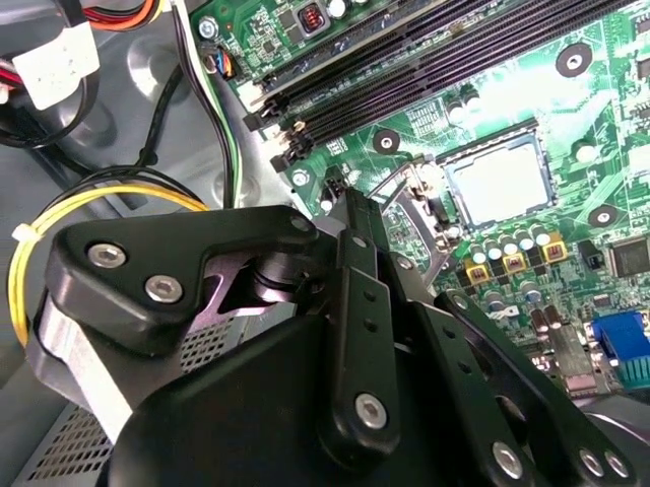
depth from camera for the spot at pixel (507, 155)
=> I'd say 0.168 m.
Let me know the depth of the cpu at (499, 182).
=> Approximately 0.175 m.
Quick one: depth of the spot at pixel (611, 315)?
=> Roughly 0.218 m.
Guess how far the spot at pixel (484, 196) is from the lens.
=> Close to 0.180 m.
